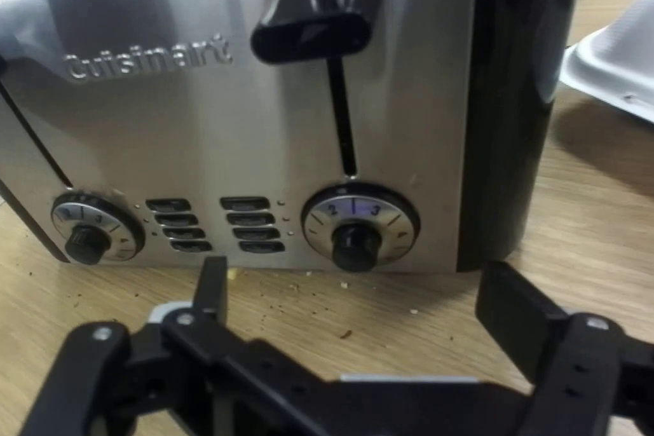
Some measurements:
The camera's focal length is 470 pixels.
Query: Should a person facing the camera turn right to look at the round black knob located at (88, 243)?
Result: yes
Query: If you reflected this image in a mirror held along its side edge, would the reflection show the round black knob to the right or left of the black lever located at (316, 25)?
Result: right
Query: If they were matching objects, which would take up fewer pixels in this wrist-camera shot, the round black knob or the black lever?
Result: the round black knob
Query: Suppose a cable pulls the toaster and the black lever toward the lens at the same speed. Does the toaster arrive first?
Result: no
Query: In a coordinate system for this image where y increases upward, would the black lever get a higher y value than the round black knob?
Result: yes
